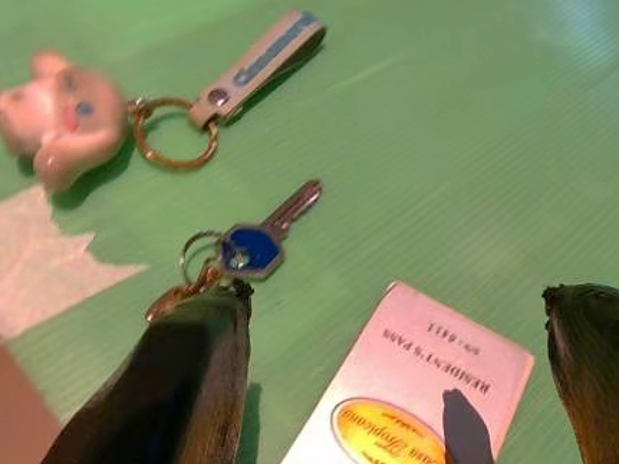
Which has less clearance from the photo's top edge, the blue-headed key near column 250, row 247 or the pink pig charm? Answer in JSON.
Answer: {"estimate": "the pink pig charm"}
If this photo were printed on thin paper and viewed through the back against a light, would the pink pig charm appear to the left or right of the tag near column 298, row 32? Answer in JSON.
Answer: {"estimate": "right"}
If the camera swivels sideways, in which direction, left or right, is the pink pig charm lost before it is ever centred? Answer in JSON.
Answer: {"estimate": "right"}
